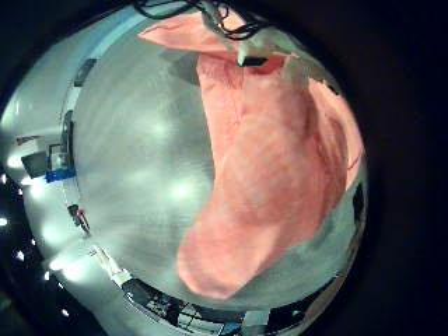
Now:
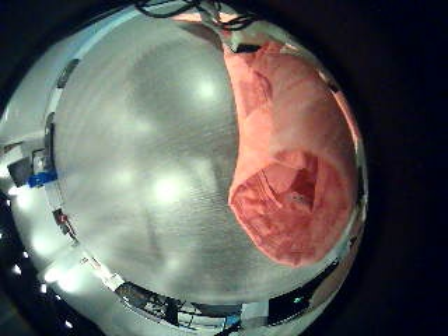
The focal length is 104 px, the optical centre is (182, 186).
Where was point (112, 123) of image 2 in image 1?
[144, 137]
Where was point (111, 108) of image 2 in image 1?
[142, 120]
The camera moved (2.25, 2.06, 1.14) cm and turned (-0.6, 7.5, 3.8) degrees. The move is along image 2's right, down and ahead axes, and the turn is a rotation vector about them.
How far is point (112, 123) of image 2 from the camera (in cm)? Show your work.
Match in image 1: (144, 137)
Lens distortion: too large to triangulate
Estimated depth ≈ 11.6 cm
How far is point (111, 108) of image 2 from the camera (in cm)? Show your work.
Match in image 1: (142, 120)
Lens distortion: too large to triangulate
Estimated depth ≈ 11.0 cm
